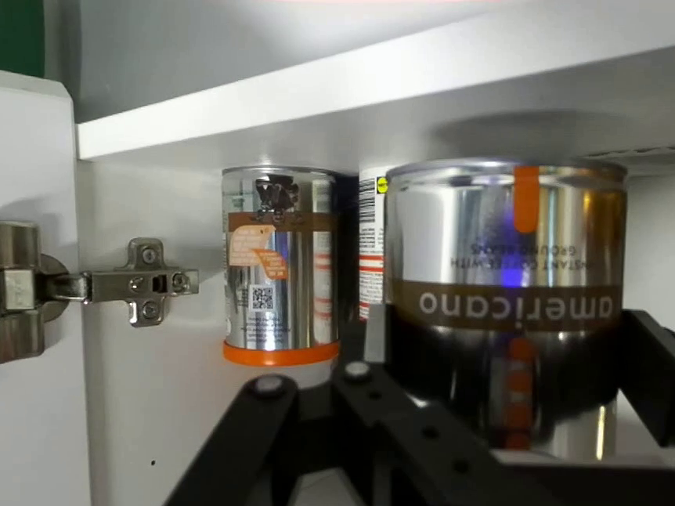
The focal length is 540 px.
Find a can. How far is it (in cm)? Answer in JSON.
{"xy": [504, 225], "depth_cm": 13.8}
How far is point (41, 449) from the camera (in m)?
0.275
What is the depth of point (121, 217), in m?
0.303
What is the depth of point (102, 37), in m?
0.784
